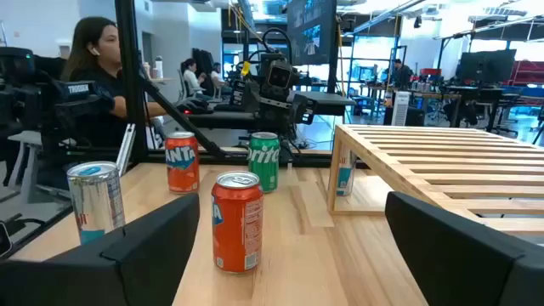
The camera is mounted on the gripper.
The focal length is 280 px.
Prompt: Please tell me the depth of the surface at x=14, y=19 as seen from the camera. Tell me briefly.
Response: The range from the camera to the surface at x=14, y=19 is 3.519 metres.

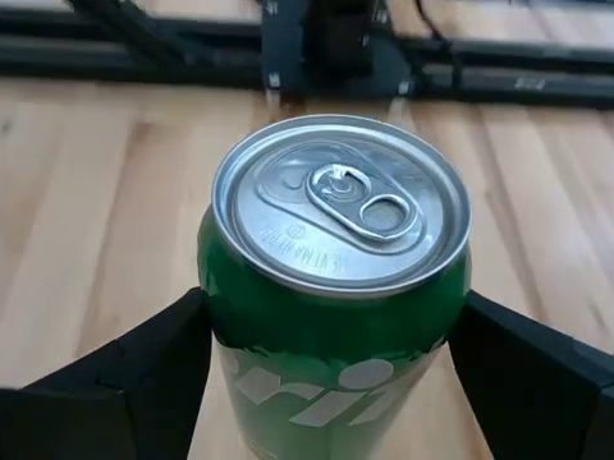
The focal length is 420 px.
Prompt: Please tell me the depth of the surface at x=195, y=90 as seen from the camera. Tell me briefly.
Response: The range from the camera to the surface at x=195, y=90 is 0.349 metres.

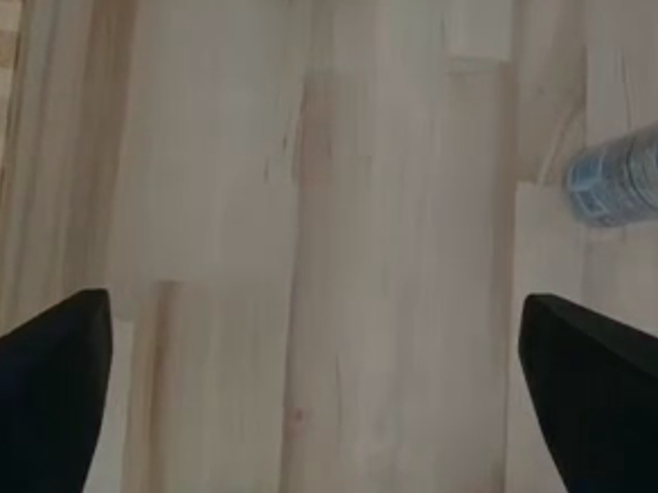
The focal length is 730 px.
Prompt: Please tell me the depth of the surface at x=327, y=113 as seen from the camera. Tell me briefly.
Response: The range from the camera to the surface at x=327, y=113 is 0.459 metres.

